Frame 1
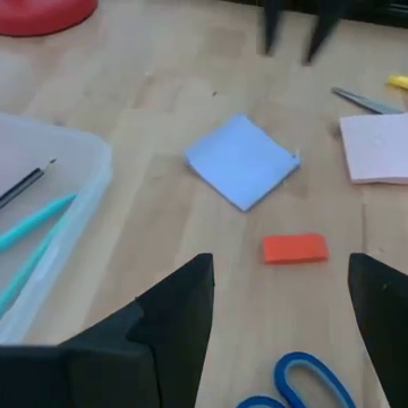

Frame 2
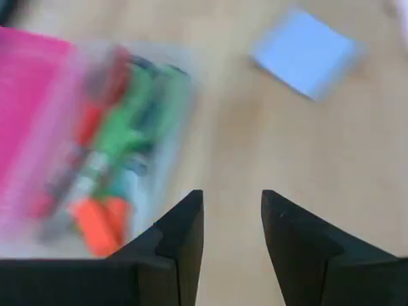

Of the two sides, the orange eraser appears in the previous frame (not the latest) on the right.
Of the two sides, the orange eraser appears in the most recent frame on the left.
